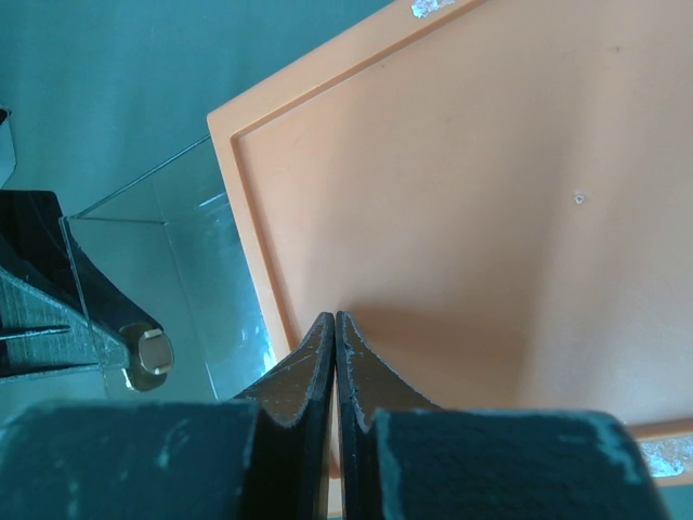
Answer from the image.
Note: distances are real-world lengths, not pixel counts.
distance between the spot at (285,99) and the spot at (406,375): 103 mm
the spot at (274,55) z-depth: 323 mm
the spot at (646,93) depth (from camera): 110 mm
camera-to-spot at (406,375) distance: 139 mm
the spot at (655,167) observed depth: 111 mm
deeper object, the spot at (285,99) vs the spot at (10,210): The spot at (10,210)
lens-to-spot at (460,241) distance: 131 mm
